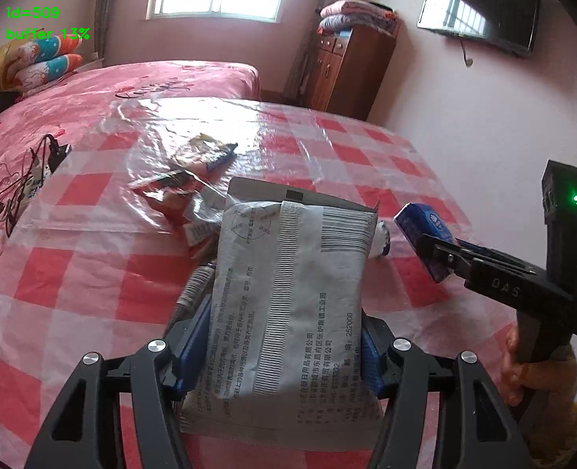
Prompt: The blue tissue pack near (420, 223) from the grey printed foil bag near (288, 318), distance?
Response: 6.0 inches

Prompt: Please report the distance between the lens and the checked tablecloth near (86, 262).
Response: 5.5 inches

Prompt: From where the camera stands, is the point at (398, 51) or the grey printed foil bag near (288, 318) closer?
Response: the grey printed foil bag near (288, 318)

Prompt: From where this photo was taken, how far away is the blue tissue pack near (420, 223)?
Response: 7.3 inches

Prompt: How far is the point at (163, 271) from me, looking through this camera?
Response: 6.1 inches

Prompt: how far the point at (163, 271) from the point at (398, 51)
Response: 67.0 inches

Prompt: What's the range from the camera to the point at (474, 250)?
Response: 7.1 inches

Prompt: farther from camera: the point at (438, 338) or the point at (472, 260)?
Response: the point at (438, 338)

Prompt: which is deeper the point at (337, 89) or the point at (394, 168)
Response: the point at (337, 89)

